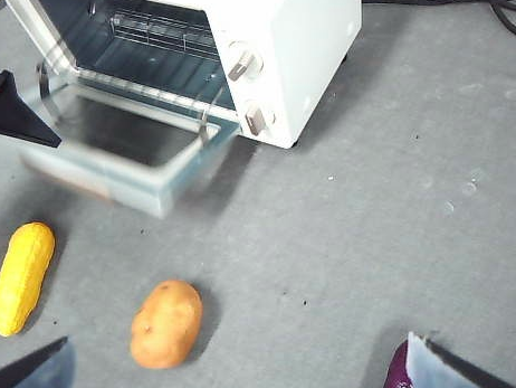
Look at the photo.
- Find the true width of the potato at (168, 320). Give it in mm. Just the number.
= 65
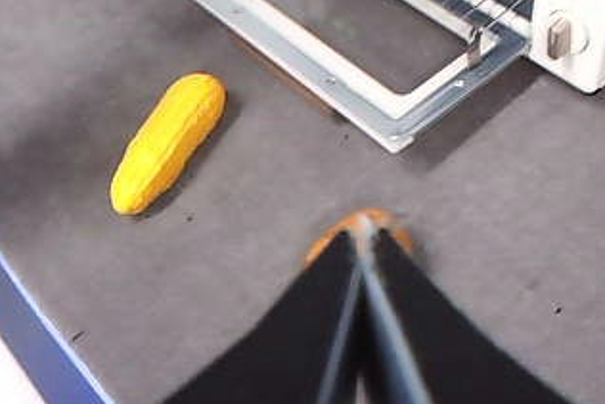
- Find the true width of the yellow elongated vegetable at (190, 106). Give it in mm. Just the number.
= 44
